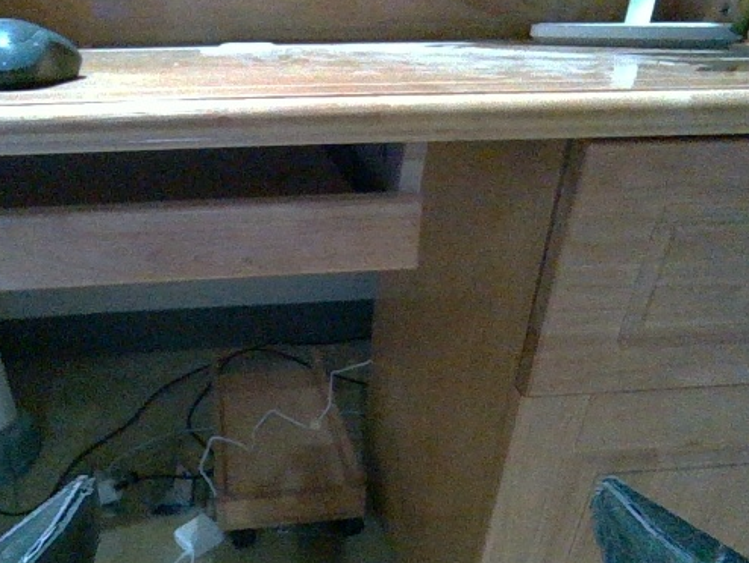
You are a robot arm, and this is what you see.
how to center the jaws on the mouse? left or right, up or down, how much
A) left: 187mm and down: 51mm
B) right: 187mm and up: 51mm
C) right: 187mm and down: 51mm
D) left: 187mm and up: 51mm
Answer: D
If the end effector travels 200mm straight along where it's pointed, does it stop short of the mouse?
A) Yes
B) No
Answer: A
